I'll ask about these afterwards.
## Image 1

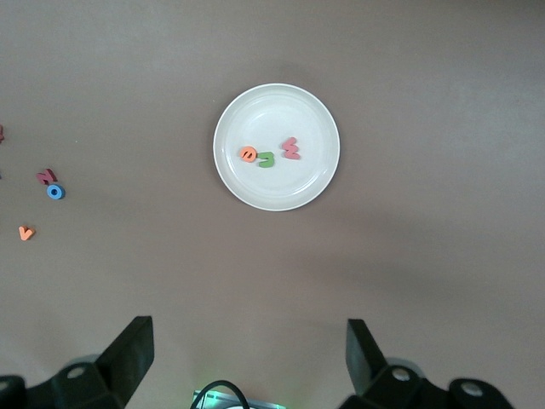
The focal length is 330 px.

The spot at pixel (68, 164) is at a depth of 55 centimeters.
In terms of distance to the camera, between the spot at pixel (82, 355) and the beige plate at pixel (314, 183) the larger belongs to the spot at pixel (82, 355).
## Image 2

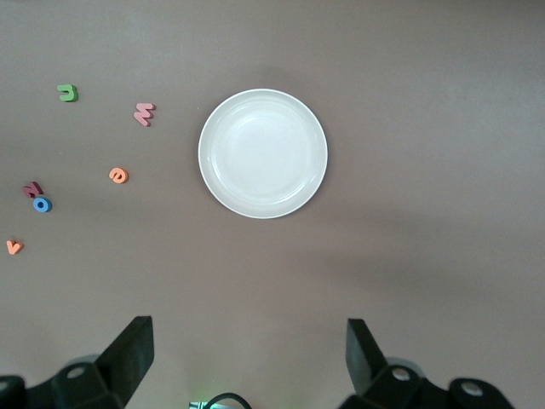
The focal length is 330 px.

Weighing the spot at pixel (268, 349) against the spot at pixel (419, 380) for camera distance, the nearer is the spot at pixel (419, 380).
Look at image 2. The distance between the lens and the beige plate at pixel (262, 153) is 52 centimeters.
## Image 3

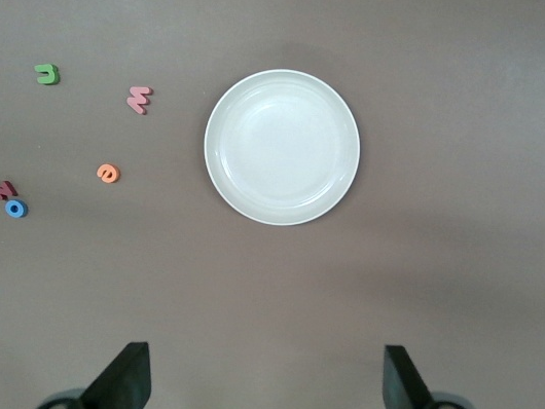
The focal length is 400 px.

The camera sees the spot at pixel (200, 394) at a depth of 64 centimeters.
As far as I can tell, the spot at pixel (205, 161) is 54 centimeters from the camera.
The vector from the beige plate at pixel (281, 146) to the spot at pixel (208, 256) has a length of 19 centimeters.
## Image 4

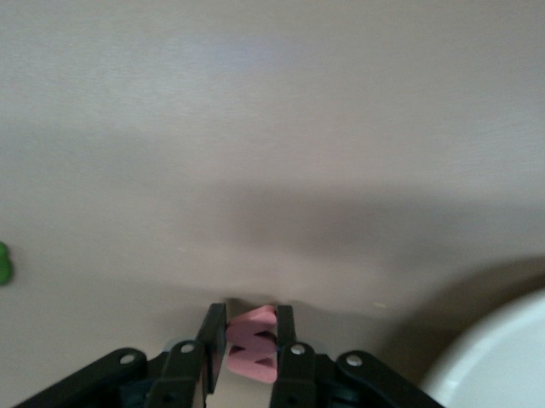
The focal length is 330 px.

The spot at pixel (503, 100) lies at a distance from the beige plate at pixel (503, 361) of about 12 centimeters.
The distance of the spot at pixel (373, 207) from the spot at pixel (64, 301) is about 17 centimeters.
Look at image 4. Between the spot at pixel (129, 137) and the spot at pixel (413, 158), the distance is 14 centimeters.
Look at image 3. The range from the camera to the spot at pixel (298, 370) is 61 centimeters.
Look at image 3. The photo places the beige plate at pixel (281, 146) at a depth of 52 centimeters.
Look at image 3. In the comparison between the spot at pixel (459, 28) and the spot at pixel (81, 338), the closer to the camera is the spot at pixel (459, 28).
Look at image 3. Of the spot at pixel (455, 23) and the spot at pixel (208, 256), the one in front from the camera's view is the spot at pixel (455, 23).
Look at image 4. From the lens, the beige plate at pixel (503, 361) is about 16 centimeters away.
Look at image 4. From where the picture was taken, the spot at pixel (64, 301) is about 17 centimeters away.
